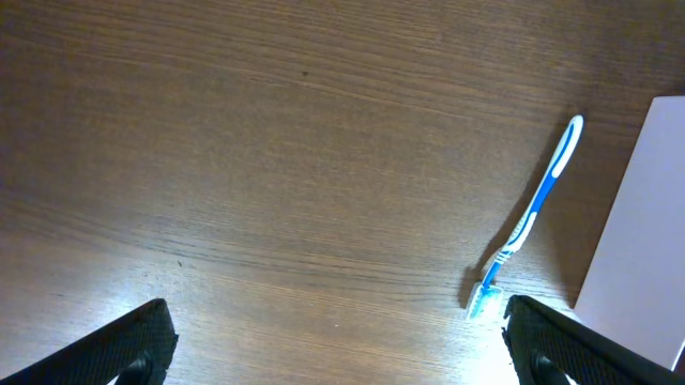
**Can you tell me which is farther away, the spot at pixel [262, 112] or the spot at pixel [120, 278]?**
The spot at pixel [120, 278].

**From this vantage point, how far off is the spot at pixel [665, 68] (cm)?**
Approx. 25.8 centimeters.

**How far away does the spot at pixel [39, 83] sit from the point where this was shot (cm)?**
Approx. 28.7 centimeters.

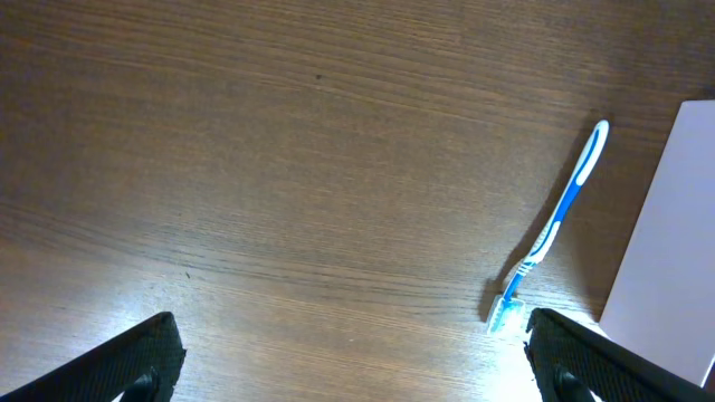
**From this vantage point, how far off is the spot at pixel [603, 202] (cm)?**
Approx. 28.3 centimeters.

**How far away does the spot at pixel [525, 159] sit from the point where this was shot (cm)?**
Approx. 27.9 centimeters.

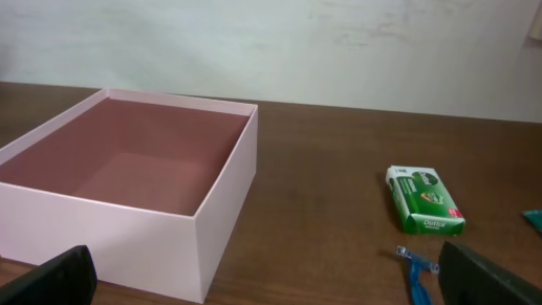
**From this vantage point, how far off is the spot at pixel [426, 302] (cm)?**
Approx. 28.2 centimeters.

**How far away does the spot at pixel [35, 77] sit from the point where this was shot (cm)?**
Approx. 65.8 centimeters.

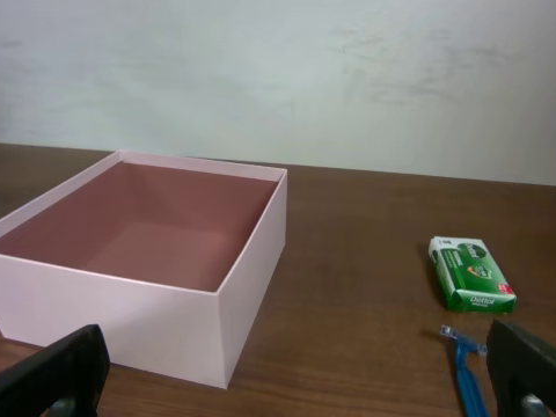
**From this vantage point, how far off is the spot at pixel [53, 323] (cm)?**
Approx. 28.6 centimeters.

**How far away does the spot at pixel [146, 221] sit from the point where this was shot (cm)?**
Approx. 46.4 centimeters.

